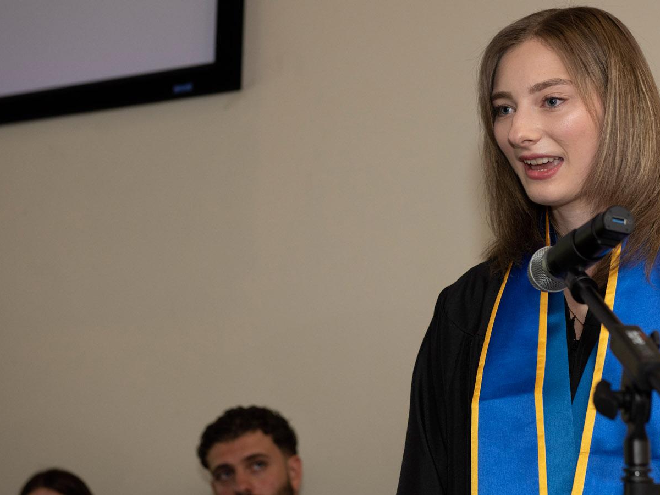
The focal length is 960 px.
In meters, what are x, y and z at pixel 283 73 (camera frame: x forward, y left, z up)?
(3.50, 0.17, 0.63)

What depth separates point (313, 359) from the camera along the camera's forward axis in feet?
10.8

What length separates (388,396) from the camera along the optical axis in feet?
10.2

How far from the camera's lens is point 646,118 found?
1866 millimetres

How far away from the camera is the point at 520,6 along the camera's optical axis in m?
3.08

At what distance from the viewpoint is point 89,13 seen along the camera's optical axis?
3.94 metres

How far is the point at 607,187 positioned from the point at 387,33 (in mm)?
1648

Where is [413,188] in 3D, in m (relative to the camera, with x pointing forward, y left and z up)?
(3.19, -0.28, 0.20)

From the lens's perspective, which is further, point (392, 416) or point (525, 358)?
point (392, 416)

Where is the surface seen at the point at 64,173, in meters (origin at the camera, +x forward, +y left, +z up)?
(3.86, 1.06, 0.30)

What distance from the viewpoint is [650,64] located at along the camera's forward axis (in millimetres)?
2823

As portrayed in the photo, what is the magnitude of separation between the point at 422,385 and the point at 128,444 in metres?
1.76

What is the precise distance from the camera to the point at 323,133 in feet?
11.1

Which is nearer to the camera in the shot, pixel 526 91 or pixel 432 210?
pixel 526 91

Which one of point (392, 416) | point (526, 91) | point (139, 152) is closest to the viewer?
point (526, 91)

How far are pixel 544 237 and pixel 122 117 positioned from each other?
218 cm

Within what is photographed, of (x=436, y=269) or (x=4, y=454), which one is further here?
(x=4, y=454)

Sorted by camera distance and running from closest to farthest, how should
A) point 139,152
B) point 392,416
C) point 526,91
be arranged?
1. point 526,91
2. point 392,416
3. point 139,152

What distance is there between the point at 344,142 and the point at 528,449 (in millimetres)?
1679

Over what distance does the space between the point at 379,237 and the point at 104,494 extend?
1415 mm

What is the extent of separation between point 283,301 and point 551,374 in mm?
1599

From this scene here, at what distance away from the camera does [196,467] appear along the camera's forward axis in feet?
11.2

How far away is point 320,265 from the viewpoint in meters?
3.32
